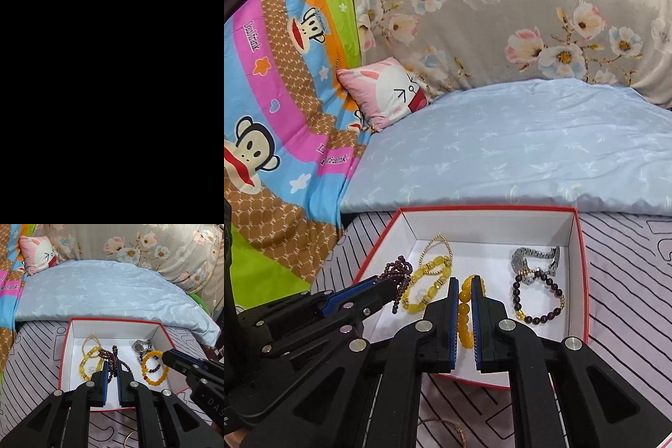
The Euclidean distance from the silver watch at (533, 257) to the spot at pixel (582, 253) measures 3 inches.
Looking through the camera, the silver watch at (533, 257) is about 10 inches away.
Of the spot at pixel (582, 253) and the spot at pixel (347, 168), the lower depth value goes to the spot at pixel (582, 253).
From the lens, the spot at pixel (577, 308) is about 6 inches away.
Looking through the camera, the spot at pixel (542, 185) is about 11 inches away.
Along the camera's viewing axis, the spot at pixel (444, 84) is 35 inches out.
